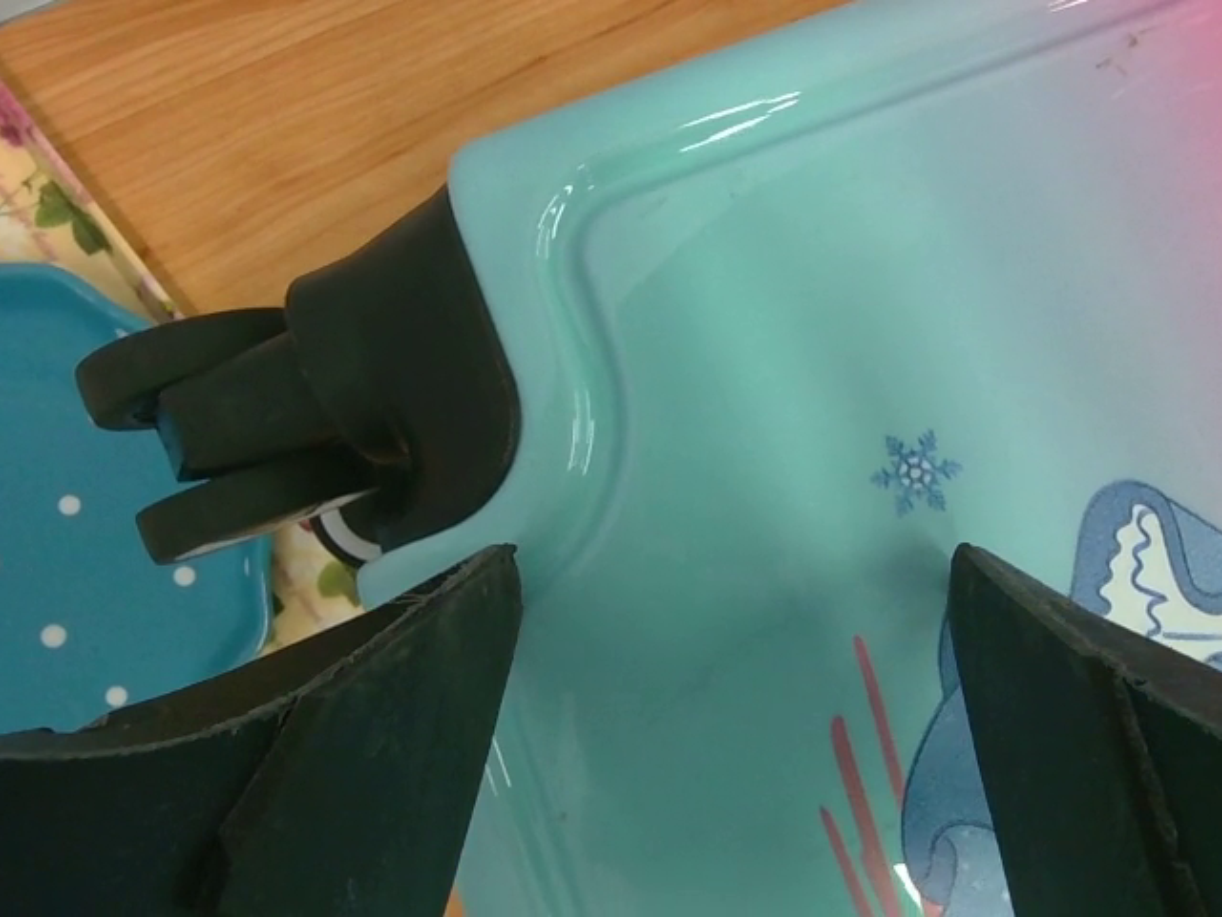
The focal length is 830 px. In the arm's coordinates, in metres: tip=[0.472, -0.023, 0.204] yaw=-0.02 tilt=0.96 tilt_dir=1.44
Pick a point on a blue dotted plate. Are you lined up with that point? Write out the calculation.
Blue dotted plate: at (62, 629)
Where the gripper would land, going straight down: (723, 560)
Offset right in the picture: about -0.209 m
Offset up in the picture: about -0.034 m
Picture right, in the arm's axes = (cos(yaw), sin(yaw)) = (cos(-0.02), sin(-0.02)) = (1.000, -0.020)
Picture up, in the arm's axes = (-sin(yaw), cos(yaw)) = (0.020, 1.000)
Move = offset right * picture right + offset up * picture up = -0.209 * (1.000, -0.020) + (-0.034) * (0.020, 1.000) = (-0.210, -0.030) m
Goal = tip + move = (0.472, -0.023) + (-0.210, -0.030) = (0.262, -0.053) m
Distance to move = sqrt((-0.210)^2 + (-0.030)^2) = 0.212 m
Lined up (within 0.02 m)? 0.212 >= 0.02, so no
